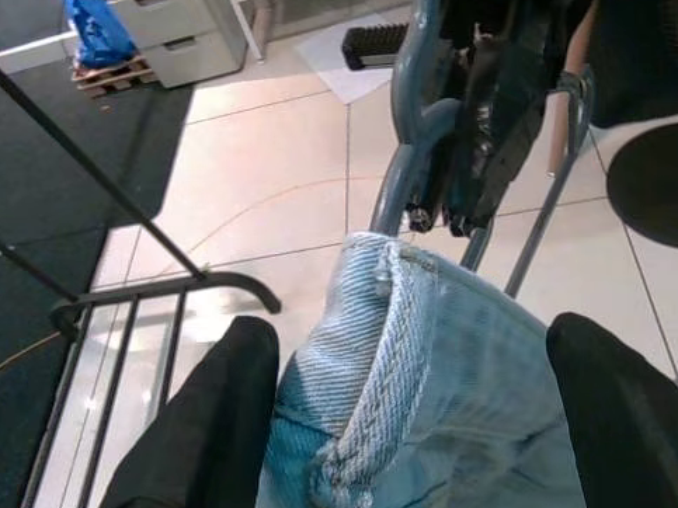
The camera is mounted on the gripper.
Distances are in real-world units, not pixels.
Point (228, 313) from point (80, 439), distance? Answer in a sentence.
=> The 3D distance between point (228, 313) and point (80, 439) comes to 13.9 inches.
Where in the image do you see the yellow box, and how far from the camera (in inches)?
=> I don't see any yellow box in this image.
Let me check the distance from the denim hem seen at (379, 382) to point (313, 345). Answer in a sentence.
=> The denim hem seen at (379, 382) and point (313, 345) are 0.6 inches apart.
